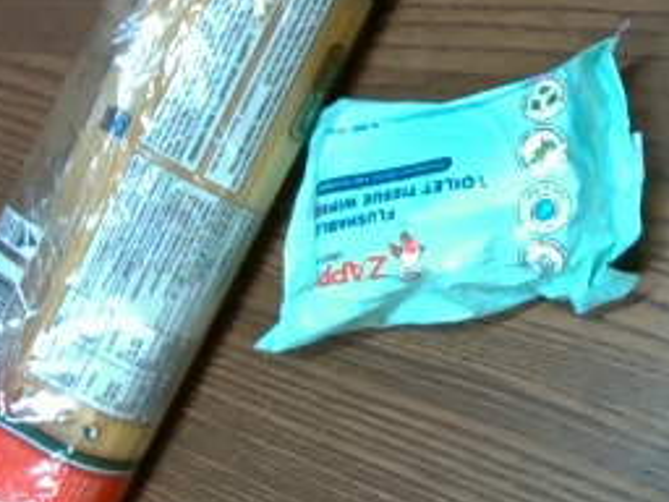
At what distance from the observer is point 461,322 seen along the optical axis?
0.860 feet

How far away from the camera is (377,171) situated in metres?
0.252

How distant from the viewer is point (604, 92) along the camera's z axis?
8.70 inches

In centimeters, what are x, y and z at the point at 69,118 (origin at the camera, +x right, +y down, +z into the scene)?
(-8.1, -4.1, 29.6)

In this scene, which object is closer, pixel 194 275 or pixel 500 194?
pixel 500 194

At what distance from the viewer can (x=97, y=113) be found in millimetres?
289

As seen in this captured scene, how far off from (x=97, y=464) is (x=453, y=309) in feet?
0.444

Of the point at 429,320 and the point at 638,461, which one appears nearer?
the point at 638,461

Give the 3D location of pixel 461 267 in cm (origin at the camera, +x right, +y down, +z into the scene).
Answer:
(3.5, 0.5, 22.9)

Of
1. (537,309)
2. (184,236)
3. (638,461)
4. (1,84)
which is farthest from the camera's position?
(1,84)

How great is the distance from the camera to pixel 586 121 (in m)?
0.219

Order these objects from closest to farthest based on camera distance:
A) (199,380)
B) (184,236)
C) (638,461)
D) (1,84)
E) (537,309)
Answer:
(638,461), (537,309), (184,236), (199,380), (1,84)

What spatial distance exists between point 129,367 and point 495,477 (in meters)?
0.125

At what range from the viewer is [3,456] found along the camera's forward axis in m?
0.300

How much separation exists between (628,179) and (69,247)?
176mm

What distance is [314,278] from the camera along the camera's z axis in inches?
10.28

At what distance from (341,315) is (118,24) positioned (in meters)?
0.114

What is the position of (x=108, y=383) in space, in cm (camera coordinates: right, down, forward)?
(-7.1, 4.4, 29.3)

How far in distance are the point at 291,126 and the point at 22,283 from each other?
3.93 inches

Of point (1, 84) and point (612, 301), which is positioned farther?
point (1, 84)

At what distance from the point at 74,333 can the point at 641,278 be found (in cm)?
17.9

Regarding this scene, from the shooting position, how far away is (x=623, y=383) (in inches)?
9.06

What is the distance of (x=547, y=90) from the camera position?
0.736ft
